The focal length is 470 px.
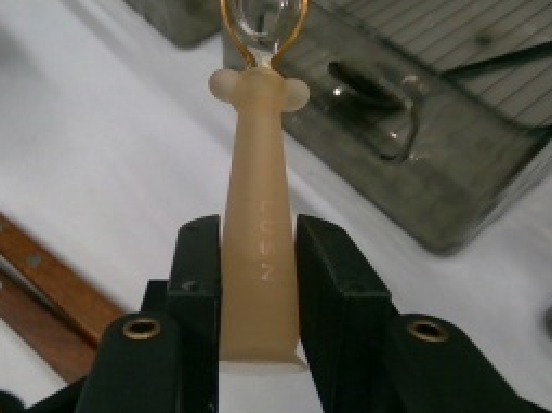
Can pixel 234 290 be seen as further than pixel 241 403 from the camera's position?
No

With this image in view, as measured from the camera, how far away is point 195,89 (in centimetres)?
25.5

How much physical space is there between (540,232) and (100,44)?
0.250 m

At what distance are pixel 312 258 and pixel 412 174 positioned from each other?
0.366ft

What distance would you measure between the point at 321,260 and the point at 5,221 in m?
0.170

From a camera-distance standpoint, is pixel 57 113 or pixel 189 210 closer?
pixel 189 210

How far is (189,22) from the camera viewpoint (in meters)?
0.260

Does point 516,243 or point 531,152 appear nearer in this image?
point 531,152

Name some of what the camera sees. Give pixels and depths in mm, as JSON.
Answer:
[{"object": "knife", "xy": [24, 254], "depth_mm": 184}, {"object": "small spoon", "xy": [260, 219], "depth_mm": 85}]

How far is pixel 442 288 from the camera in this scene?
195mm

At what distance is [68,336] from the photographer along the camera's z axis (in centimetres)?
16.5

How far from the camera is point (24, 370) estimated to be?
0.168 metres

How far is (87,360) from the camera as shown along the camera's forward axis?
0.160m

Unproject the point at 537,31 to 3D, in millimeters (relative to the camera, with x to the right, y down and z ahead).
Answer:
(143, -97, 285)

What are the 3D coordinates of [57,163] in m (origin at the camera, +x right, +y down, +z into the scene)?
(-0.110, -0.022, 0.225)

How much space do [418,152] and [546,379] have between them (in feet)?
0.300

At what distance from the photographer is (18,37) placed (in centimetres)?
28.0

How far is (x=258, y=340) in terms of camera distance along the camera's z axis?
0.077m
